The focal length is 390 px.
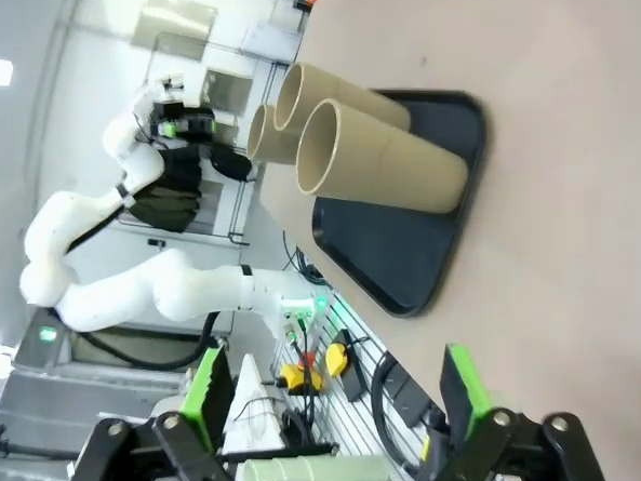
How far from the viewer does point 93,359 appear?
399.7cm

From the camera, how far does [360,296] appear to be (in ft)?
1.730

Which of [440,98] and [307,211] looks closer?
[440,98]

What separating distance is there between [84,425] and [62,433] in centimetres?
24.9

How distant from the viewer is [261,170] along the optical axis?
14.118ft

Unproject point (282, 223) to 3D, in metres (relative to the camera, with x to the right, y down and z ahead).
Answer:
(-0.084, -0.038, 0.866)

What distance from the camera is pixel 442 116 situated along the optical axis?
426 millimetres

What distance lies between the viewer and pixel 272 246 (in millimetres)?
3541

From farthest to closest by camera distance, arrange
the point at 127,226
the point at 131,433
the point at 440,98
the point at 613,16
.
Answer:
1. the point at 127,226
2. the point at 440,98
3. the point at 613,16
4. the point at 131,433

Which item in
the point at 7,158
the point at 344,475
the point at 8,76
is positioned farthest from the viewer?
the point at 7,158

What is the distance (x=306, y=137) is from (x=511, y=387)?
29.8 centimetres

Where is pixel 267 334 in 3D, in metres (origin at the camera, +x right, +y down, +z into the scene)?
(-0.468, 0.828, 3.360)

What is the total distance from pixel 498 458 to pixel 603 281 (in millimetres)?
229

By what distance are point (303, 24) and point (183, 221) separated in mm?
2514

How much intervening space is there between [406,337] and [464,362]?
32.3 cm

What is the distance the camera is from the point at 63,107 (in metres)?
3.228

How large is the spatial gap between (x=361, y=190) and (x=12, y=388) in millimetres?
3811

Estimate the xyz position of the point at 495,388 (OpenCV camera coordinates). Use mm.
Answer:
(155, 131, 306)

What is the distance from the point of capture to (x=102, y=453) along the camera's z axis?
2.98 inches

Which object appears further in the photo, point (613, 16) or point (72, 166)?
point (72, 166)

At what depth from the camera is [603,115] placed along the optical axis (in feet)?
0.798

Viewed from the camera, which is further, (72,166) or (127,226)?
(127,226)

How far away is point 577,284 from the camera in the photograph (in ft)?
0.831
